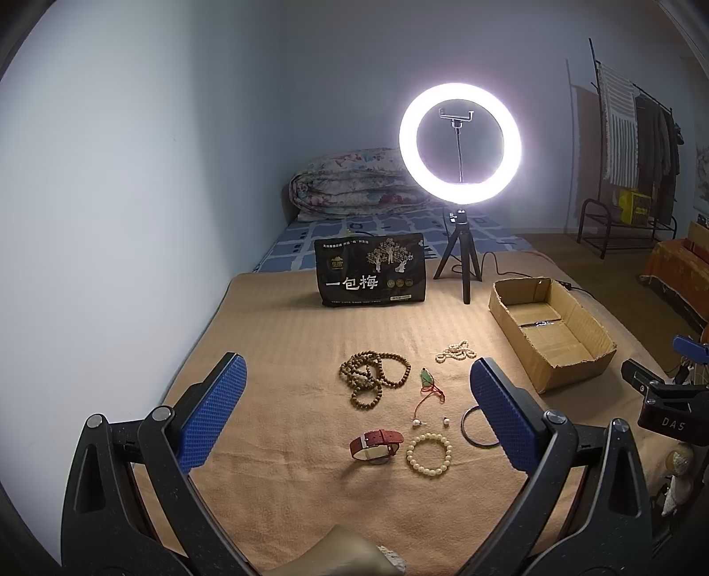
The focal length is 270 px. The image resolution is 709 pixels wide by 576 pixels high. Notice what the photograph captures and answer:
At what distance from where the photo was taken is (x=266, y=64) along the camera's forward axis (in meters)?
0.97

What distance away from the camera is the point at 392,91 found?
1.43 m

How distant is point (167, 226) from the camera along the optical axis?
45.6cm

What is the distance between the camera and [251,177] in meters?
0.90

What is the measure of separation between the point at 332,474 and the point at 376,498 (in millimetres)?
64

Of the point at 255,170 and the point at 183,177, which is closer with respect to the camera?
the point at 183,177

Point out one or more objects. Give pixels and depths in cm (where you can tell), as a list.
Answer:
- red strap watch (375, 443): 26.5 cm
- red cord (442, 395)
- brown wooden bead string (372, 377)
- tripod (465, 247): 58.0 cm
- small cream bead chain (457, 351)
- tan blanket (284, 337): 52.8 cm

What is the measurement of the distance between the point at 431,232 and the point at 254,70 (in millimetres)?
1024

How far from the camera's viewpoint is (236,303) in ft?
2.14

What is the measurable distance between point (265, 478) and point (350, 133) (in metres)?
1.77

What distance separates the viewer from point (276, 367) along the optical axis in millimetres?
452

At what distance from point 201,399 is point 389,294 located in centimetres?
53.9

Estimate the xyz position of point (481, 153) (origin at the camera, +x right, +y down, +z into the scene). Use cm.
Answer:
(26.5, -26.4, 48.5)

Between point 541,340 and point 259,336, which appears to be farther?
point 259,336

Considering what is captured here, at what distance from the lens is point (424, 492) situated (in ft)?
0.79

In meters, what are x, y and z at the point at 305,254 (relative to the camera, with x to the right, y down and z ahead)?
(-0.178, -0.088, 0.964)

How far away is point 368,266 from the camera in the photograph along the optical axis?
592mm

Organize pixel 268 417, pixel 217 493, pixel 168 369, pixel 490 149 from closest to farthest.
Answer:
pixel 217 493 < pixel 268 417 < pixel 168 369 < pixel 490 149
